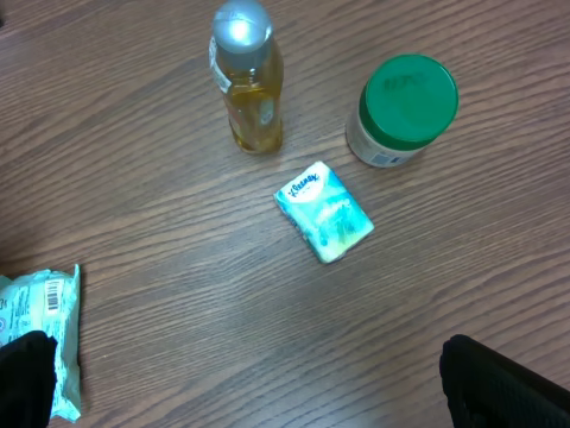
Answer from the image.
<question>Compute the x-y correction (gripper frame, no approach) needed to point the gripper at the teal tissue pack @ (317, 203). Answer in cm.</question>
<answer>right 4.8 cm, down 5.6 cm</answer>
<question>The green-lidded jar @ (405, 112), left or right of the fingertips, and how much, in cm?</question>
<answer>right 10.2 cm</answer>
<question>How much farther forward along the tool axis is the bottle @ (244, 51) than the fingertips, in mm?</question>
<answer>148 mm</answer>
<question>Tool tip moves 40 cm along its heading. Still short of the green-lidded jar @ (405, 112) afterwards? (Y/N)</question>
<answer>N</answer>
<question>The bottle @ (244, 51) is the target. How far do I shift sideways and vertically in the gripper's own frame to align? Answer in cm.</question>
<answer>left 0.8 cm, up 6.4 cm</answer>
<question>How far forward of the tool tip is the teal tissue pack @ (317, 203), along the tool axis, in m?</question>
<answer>0.224 m</answer>
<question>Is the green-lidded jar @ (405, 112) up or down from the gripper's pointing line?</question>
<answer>up</answer>
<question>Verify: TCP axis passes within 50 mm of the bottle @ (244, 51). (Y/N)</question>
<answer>N</answer>
